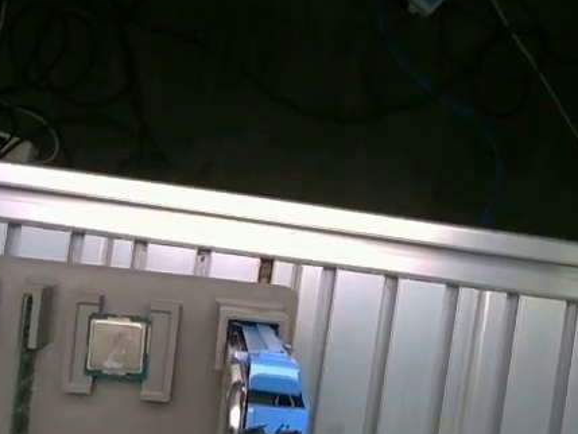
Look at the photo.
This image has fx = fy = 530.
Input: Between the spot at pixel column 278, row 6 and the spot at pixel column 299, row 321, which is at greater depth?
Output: The spot at pixel column 278, row 6
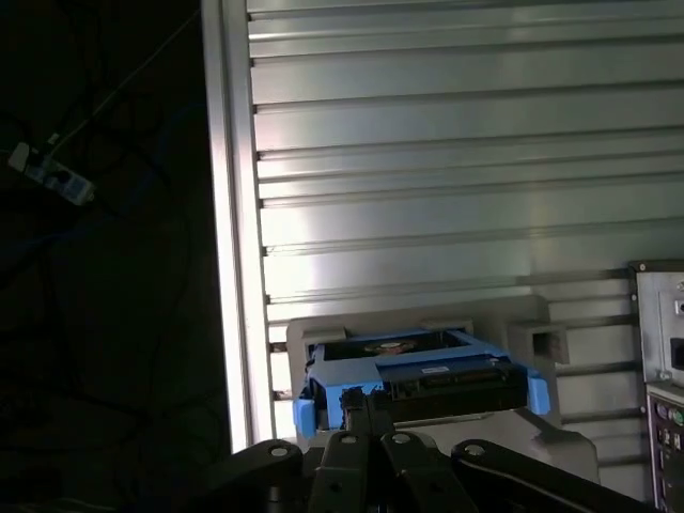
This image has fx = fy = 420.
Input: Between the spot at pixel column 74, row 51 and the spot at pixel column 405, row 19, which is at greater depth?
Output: The spot at pixel column 74, row 51
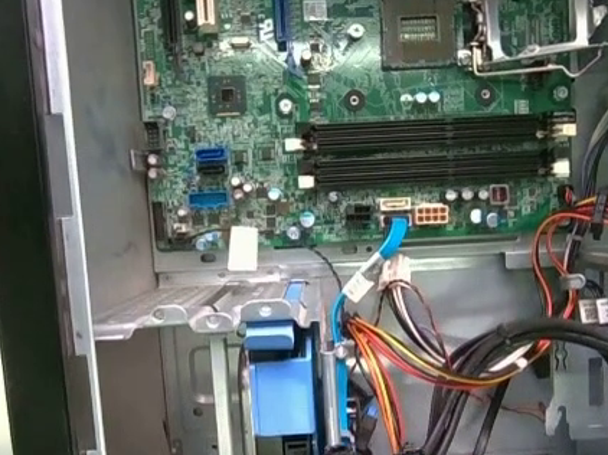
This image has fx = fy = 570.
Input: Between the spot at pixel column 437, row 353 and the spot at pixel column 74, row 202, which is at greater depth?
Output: The spot at pixel column 437, row 353
